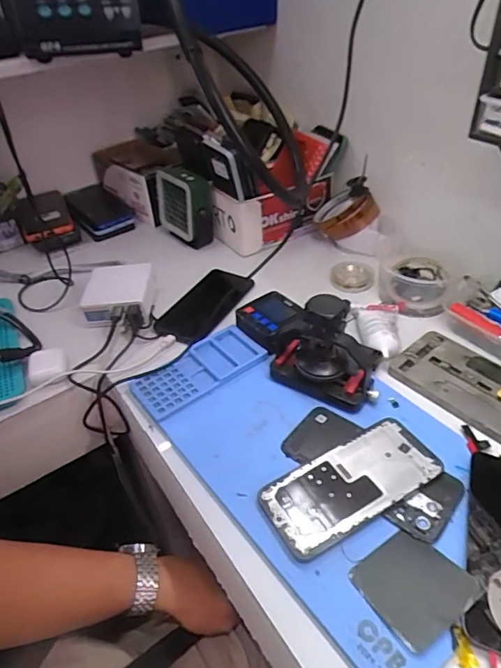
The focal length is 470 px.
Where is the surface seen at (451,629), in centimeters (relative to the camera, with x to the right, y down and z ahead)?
(14.1, 20.9, 33.0)

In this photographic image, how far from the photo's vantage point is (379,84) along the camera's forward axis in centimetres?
64.5

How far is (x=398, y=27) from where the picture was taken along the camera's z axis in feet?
1.814

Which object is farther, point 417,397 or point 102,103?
point 102,103

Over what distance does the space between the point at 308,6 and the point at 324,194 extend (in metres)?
0.255

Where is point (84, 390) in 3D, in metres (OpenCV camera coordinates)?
(-0.197, 0.067, 0.556)

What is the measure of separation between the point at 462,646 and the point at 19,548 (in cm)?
38.3

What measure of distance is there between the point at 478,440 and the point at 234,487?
0.241 m

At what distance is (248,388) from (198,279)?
24.5 cm

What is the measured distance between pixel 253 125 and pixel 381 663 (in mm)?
824

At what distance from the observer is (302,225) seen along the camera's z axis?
775mm

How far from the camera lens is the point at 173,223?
31.59 inches

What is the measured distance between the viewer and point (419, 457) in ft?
1.417

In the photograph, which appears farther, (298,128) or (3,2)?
(298,128)

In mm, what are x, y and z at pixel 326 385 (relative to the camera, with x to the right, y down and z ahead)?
(80, 55, 495)

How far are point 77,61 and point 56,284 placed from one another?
31.5 cm

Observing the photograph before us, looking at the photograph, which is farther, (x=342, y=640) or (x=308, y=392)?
(x=308, y=392)

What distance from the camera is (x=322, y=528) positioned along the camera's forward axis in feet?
1.271

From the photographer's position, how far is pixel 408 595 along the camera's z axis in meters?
0.351

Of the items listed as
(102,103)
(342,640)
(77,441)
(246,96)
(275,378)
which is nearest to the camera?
(342,640)

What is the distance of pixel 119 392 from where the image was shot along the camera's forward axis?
1.770 ft

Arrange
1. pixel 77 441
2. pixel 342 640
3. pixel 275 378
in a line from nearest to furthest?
pixel 342 640
pixel 275 378
pixel 77 441

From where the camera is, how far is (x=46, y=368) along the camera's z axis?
0.552 m
